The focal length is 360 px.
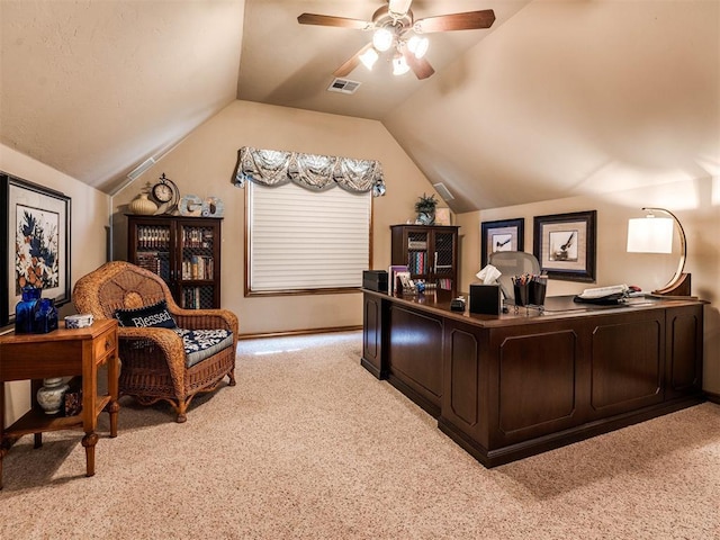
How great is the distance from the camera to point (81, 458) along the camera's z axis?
2.08 meters

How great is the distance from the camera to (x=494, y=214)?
5250 mm

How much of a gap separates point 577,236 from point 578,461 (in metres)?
2.74

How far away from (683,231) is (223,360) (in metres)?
4.04

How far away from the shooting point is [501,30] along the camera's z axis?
303cm

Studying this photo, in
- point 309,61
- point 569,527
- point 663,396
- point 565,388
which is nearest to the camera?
point 569,527

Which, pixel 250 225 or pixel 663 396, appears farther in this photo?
pixel 250 225

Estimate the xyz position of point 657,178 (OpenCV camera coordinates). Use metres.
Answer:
(2.69, -0.83, 3.26)

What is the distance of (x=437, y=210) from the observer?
559 cm

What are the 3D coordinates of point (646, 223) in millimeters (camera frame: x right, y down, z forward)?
(2322, -379, 2922)

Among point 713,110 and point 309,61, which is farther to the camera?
point 309,61

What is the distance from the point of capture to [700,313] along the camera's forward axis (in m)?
2.96

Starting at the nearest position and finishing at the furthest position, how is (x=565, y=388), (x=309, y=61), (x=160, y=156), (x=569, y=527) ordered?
(x=569, y=527), (x=565, y=388), (x=309, y=61), (x=160, y=156)

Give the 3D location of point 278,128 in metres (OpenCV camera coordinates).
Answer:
(-1.10, -1.91, 4.87)

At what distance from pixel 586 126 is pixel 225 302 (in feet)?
14.4

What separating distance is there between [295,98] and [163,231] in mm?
2295

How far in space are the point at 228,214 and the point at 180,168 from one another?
0.78m

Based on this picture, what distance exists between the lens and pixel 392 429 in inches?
96.8

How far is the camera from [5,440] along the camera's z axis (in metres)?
1.82

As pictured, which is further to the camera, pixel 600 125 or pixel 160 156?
pixel 160 156

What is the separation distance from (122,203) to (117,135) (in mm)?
1601

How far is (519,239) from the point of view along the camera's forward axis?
15.7 ft

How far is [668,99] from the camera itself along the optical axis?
261 cm
